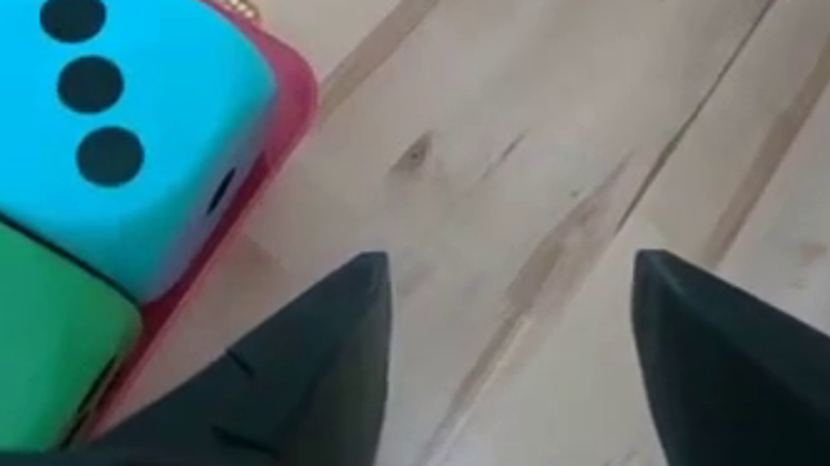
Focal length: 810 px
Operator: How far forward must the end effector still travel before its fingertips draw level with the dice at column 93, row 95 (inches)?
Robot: Approximately 4.4 in
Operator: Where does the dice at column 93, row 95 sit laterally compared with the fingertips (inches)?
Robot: 4.2 in left
